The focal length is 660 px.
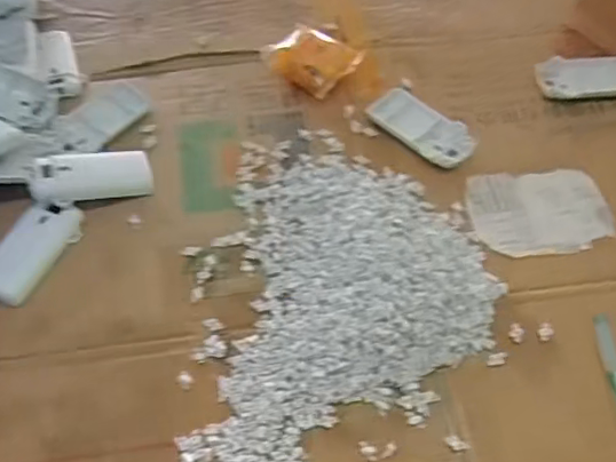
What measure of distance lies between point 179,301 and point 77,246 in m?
0.097

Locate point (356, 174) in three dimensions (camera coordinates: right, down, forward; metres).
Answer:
(0.041, -0.048, 0.557)

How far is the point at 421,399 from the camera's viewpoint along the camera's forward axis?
1.498ft

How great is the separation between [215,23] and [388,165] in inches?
9.98

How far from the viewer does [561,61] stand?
62.6 centimetres

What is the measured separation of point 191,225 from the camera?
1.744 feet

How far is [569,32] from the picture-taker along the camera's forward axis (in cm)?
66.1

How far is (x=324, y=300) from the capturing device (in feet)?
1.590

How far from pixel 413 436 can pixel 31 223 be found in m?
0.332

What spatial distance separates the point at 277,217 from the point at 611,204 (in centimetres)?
27.9

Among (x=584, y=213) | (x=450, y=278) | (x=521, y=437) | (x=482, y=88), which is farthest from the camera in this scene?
(x=482, y=88)

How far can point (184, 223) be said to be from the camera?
1.745 feet

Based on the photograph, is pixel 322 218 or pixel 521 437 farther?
pixel 322 218

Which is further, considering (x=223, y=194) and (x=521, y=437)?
(x=223, y=194)

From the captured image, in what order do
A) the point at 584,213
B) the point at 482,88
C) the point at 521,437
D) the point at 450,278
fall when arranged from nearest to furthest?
the point at 521,437 → the point at 450,278 → the point at 584,213 → the point at 482,88

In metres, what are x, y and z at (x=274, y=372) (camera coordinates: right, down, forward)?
(-0.024, 0.100, 0.464)

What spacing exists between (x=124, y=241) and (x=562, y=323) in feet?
1.123

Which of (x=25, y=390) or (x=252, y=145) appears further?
(x=252, y=145)

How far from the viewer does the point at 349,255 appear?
19.53 inches

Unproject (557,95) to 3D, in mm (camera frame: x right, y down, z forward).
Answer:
(231, -126, 611)

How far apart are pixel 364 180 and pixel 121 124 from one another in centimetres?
22.4

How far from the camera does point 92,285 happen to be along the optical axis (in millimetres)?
507

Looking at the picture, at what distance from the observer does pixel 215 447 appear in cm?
43.9
